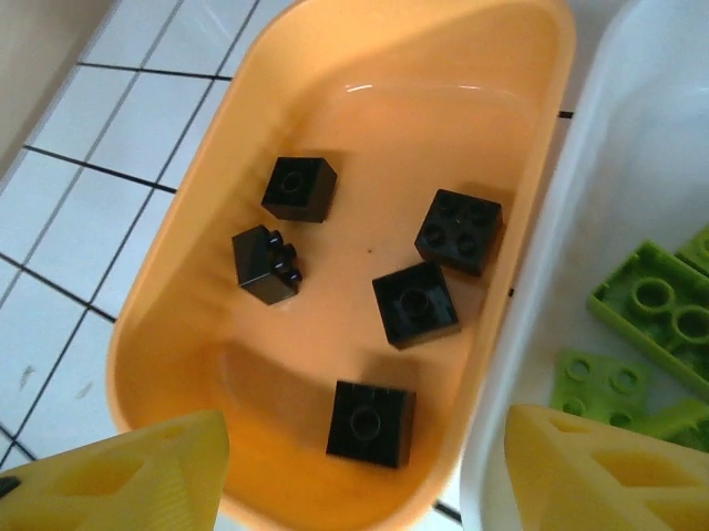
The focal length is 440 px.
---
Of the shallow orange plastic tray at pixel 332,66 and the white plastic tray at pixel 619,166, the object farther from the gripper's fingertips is the shallow orange plastic tray.
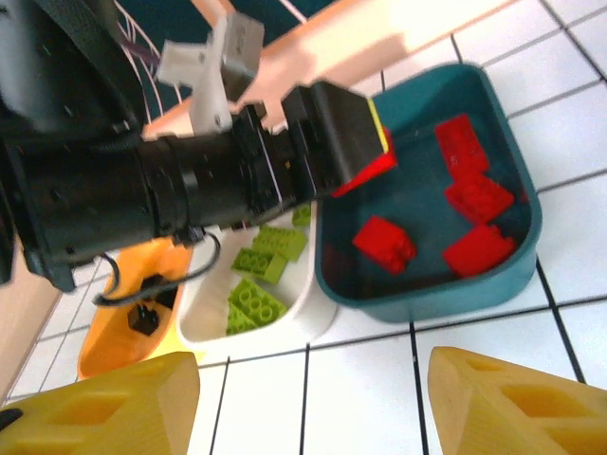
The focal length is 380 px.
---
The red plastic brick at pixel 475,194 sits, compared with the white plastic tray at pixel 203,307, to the right in the photo.
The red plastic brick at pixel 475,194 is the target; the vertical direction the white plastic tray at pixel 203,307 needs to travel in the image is up.
